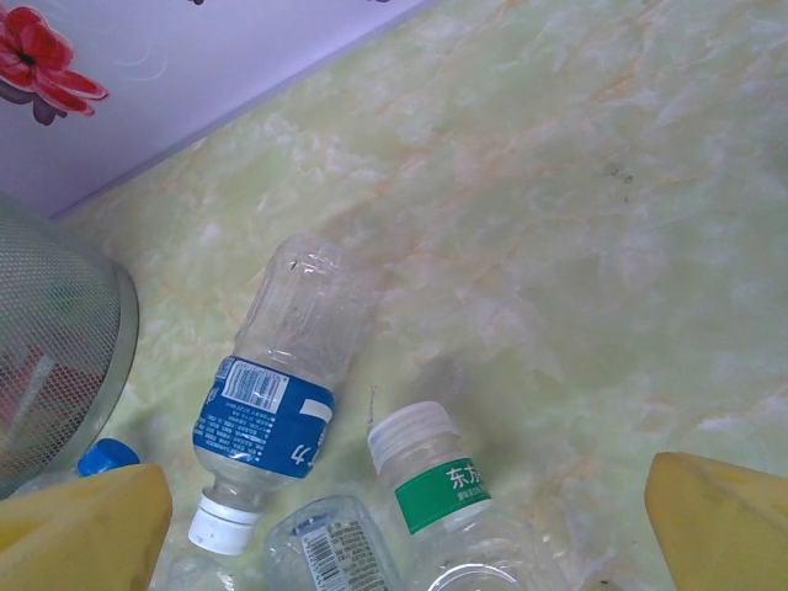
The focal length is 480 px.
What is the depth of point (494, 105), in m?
0.323
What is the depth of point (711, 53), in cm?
27.6
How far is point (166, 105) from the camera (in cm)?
44.7
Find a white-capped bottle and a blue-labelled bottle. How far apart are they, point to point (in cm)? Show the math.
White-capped bottle: pixel (472, 547), depth ≈ 17.5 cm
Blue-labelled bottle: pixel (266, 413), depth ≈ 22.6 cm
Offset across the image ≈ 9.7 cm
Depth offset = 22.6 − 17.5 = 5.1 cm
Distance = √(offset across the image² + depth offset²) = √(9.7² + 5.1²) = 11.0 cm
